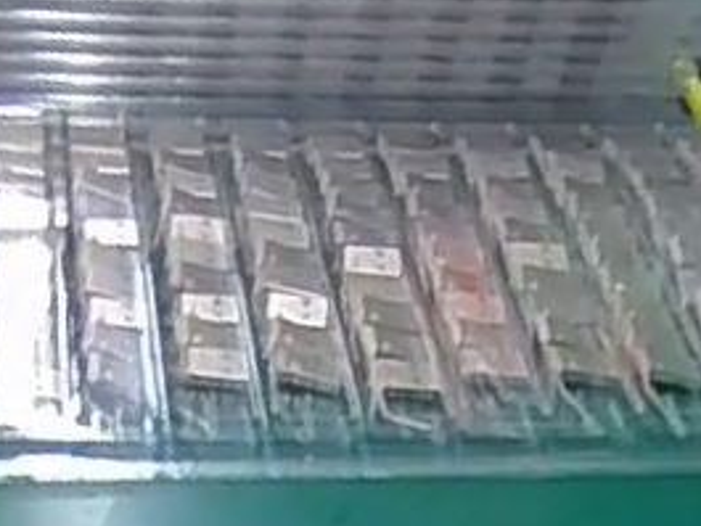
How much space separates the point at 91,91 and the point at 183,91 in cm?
3.4

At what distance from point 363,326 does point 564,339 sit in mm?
62

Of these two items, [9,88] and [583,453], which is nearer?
[583,453]

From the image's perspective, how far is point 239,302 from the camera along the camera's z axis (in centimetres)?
49.0

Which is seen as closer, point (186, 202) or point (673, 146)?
point (186, 202)

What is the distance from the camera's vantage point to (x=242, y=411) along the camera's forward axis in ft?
1.509

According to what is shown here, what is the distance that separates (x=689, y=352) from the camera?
1.652 ft

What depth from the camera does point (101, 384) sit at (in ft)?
1.515

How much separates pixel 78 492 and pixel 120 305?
70mm

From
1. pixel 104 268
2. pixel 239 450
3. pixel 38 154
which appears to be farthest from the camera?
pixel 38 154

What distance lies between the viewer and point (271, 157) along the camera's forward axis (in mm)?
553

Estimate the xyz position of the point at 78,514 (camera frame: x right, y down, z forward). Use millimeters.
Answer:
(-74, 69, 432)

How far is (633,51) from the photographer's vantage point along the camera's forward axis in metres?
0.588

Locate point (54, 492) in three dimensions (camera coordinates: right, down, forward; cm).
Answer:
(-8.2, 6.4, 43.6)

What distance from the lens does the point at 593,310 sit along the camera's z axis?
50.9 cm

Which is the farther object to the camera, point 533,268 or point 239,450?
point 533,268

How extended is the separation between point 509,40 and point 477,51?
13 millimetres

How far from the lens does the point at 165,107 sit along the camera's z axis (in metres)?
0.571

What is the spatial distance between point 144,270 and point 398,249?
0.084 m

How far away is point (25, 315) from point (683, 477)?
7.84 inches

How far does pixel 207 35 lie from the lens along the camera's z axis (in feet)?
1.831

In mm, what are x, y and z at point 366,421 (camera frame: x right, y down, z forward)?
(4, 46, 464)

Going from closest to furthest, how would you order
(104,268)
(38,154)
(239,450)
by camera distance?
(239,450) < (104,268) < (38,154)
